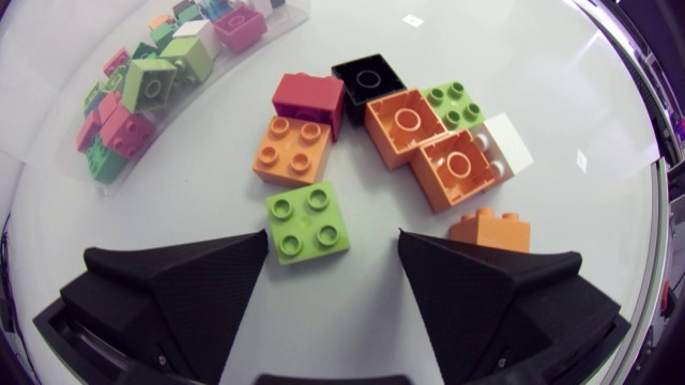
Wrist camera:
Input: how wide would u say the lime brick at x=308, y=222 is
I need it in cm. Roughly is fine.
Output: 3
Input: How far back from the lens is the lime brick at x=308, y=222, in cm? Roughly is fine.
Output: 10
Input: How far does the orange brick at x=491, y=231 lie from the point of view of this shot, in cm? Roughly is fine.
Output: 8
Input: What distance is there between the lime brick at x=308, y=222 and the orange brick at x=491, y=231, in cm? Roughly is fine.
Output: 8
